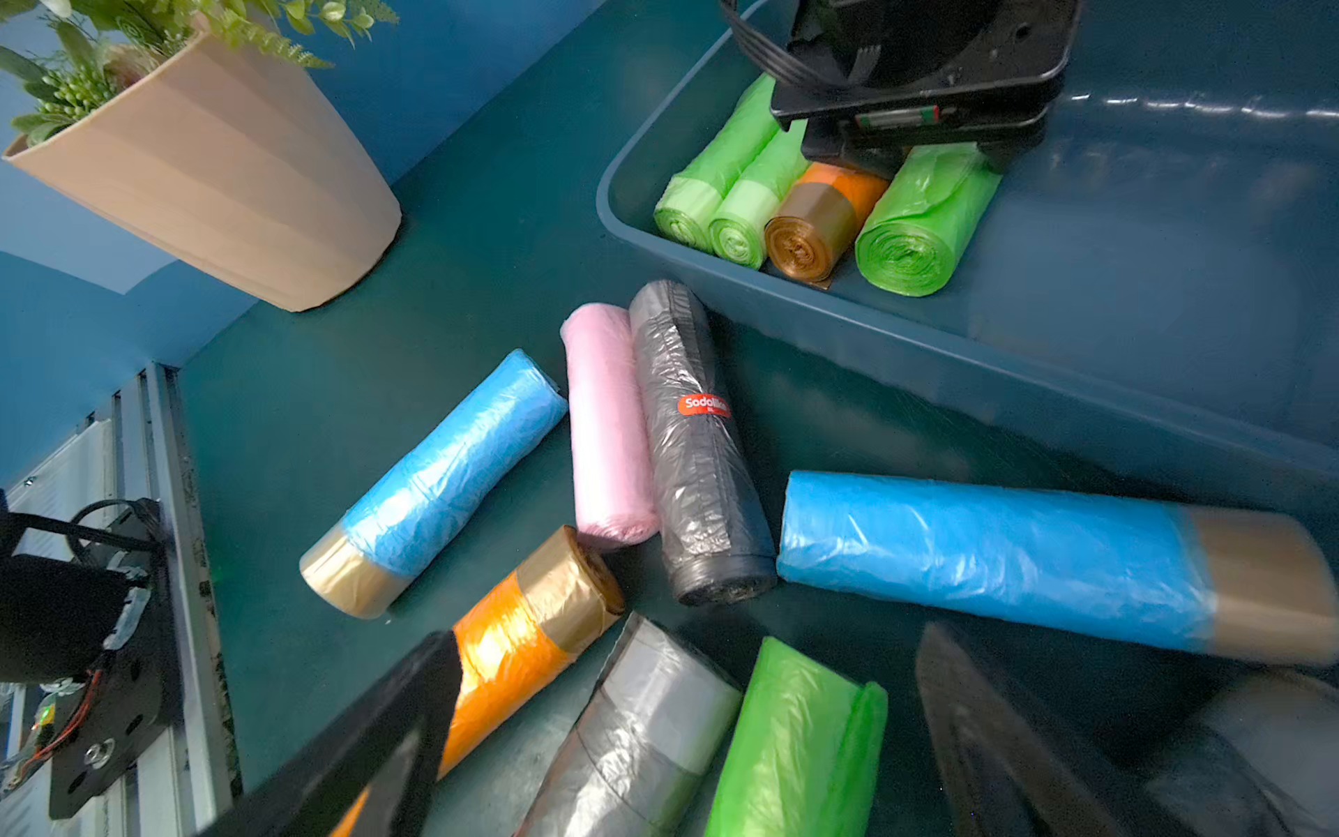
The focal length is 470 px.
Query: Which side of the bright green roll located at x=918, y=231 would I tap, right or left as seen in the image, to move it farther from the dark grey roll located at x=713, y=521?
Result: Left.
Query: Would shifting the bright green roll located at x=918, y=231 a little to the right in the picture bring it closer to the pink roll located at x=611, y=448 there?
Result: No.
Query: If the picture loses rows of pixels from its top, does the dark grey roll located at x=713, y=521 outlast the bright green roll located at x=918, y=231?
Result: Yes.
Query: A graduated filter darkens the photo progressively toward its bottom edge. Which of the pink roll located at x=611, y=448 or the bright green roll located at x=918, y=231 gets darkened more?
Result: The pink roll.
